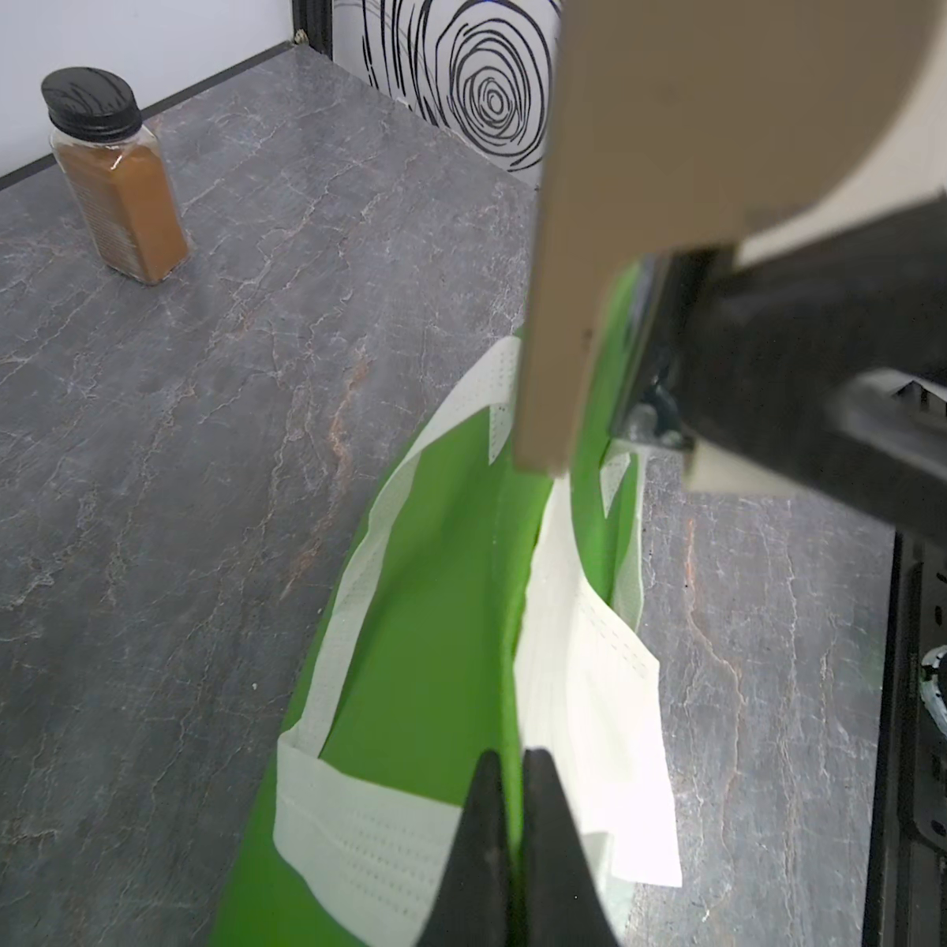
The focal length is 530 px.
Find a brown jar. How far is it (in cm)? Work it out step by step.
Location: (103, 143)
Edge pixels: (72, 192), (159, 153)
Apparent size = √((159 - 72)² + (192 - 153)²) = 95 px
Real size ≈ 5.4 cm
Depth = focal length × real size / apparent size = 530 × 5.4 / 95 = 30.1 cm
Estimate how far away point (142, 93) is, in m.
0.456
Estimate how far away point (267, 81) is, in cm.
49.7
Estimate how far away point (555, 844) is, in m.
0.070
